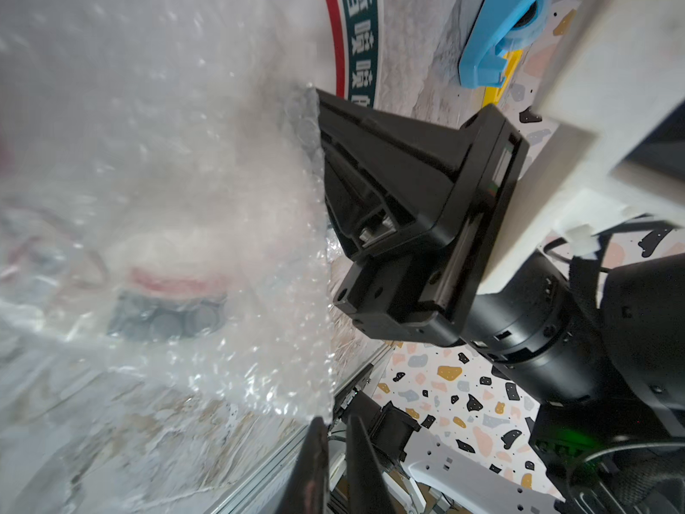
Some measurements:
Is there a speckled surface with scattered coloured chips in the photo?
Yes, a speckled surface with coloured chips is visible.
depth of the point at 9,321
Around 0.081 m
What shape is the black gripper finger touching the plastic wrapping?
It is a tapered wedge that narrows to a tip.
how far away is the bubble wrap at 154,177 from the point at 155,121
Around 0.016 m
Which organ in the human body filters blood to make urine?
The kidney
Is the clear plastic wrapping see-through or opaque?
Partly see-through
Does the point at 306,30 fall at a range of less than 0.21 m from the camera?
Yep
